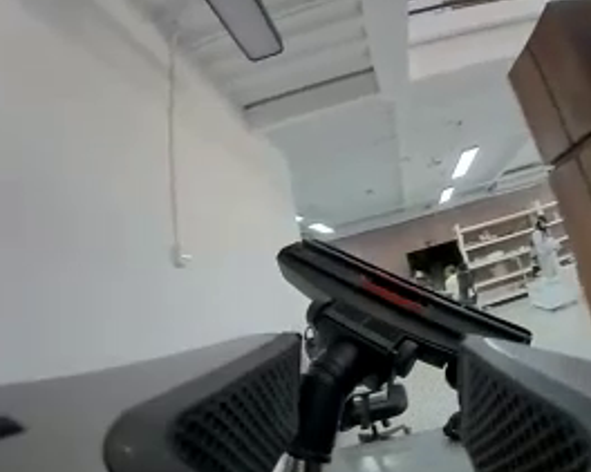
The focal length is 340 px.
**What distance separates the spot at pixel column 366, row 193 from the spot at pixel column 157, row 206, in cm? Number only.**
436.5

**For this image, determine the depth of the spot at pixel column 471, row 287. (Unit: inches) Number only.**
229.6

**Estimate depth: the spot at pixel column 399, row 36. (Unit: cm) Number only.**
175.3

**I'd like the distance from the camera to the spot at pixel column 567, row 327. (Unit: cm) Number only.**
354.3

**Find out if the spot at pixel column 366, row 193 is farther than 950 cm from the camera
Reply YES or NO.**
NO.

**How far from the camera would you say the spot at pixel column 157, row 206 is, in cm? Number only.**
154.9

